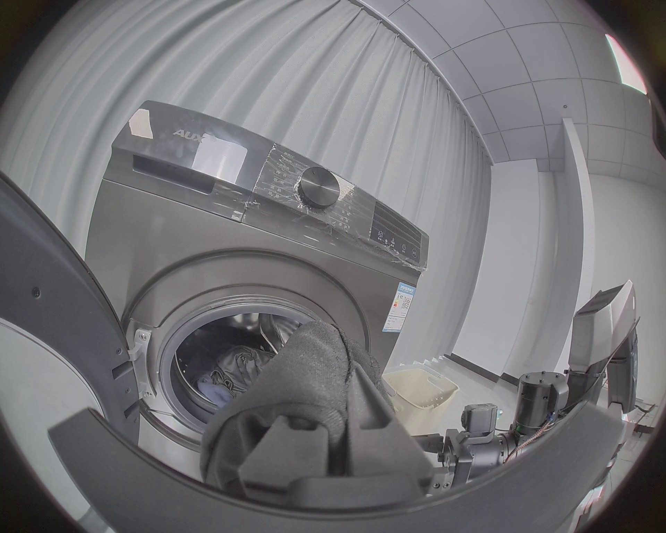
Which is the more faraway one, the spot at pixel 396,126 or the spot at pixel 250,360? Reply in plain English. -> The spot at pixel 396,126 sits farther back.
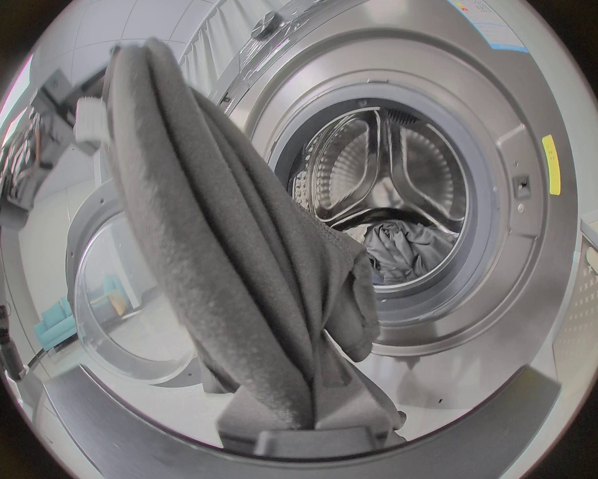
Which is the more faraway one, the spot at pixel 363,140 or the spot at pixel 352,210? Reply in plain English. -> The spot at pixel 352,210 sits farther back.
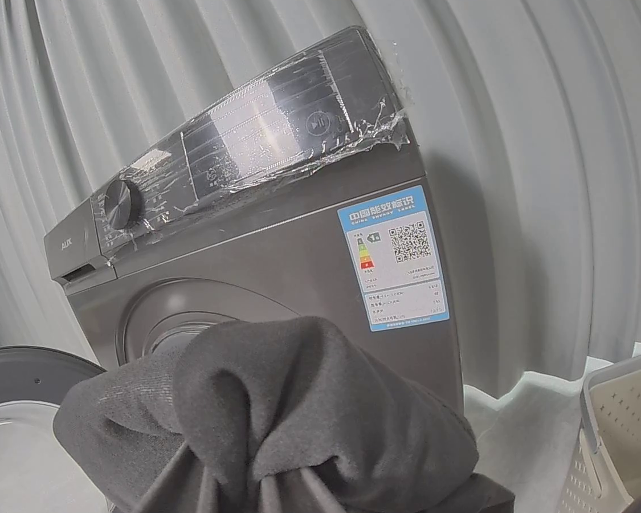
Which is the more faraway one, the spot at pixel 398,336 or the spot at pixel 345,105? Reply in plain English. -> The spot at pixel 398,336 sits farther back.
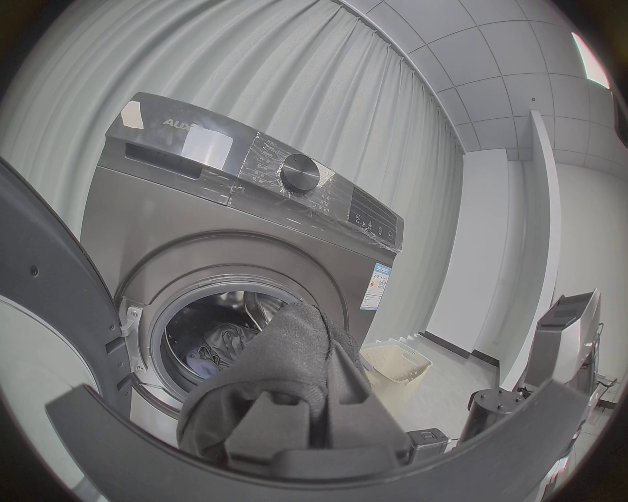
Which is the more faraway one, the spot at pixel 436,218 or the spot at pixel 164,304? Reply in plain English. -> The spot at pixel 436,218 sits farther back.
